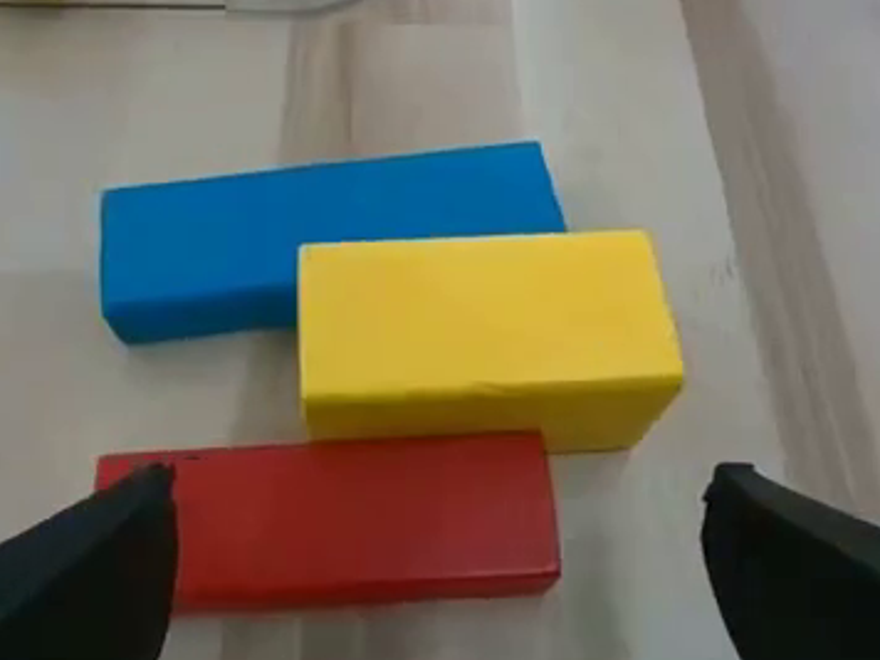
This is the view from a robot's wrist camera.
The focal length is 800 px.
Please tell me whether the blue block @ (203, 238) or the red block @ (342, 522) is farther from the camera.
Looking at the blue block @ (203, 238) and the red block @ (342, 522), the one further back is the blue block.
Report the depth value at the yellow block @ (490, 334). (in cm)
The camera sees the yellow block @ (490, 334) at a depth of 12.8 centimetres.
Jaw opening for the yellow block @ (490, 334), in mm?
The physical width of the yellow block @ (490, 334) comes out to 33 millimetres.
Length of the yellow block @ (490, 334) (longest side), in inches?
From one end to the other, the yellow block @ (490, 334) is roughly 2.4 inches.
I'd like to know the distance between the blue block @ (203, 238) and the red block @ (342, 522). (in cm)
A straight line from the blue block @ (203, 238) to the red block @ (342, 522) would be 6.1 centimetres long.
